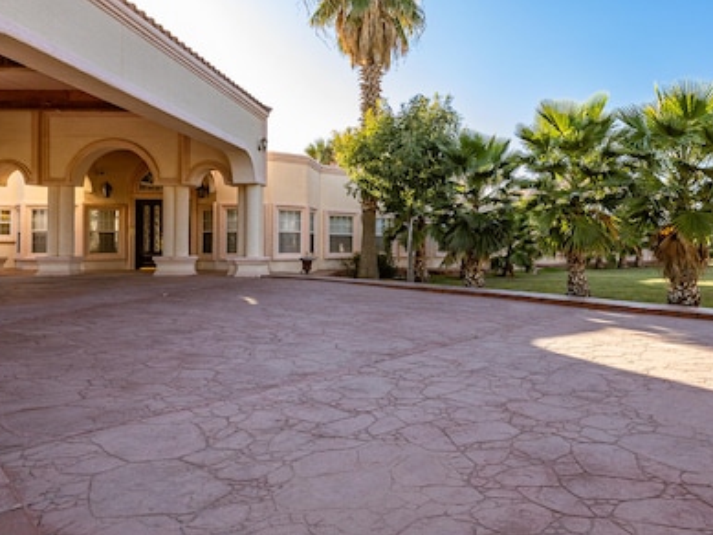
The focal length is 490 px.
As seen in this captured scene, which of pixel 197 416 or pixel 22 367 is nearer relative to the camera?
pixel 197 416

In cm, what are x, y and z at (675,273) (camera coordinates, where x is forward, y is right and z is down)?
(901, 654, 14)

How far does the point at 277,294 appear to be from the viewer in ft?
40.3

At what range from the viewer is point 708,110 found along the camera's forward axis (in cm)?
836

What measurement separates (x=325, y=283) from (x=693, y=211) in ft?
34.0

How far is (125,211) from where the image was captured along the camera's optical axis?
792 inches

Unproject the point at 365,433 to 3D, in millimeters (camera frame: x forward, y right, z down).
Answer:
(3442, 94, 1128)

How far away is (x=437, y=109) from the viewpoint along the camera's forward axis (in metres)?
14.6

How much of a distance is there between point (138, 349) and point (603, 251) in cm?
936

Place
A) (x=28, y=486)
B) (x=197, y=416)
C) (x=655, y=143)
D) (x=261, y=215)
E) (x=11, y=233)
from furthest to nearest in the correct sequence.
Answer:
1. (x=11, y=233)
2. (x=261, y=215)
3. (x=655, y=143)
4. (x=197, y=416)
5. (x=28, y=486)

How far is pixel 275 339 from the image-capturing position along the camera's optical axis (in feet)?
22.4

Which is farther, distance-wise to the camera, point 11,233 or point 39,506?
point 11,233

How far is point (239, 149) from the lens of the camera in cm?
1486

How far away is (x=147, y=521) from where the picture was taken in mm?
2529

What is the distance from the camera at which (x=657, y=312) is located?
8438 mm

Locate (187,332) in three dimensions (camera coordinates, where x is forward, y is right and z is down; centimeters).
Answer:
(743, -227, 89)

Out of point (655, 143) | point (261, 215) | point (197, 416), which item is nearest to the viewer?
point (197, 416)

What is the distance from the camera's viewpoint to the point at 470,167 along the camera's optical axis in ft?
44.5

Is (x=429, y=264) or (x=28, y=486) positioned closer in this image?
(x=28, y=486)

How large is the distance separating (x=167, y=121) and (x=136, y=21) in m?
2.48

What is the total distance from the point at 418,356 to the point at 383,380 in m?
1.08

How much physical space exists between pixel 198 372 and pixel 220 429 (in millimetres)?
1687

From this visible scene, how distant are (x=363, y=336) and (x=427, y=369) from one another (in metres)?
1.99
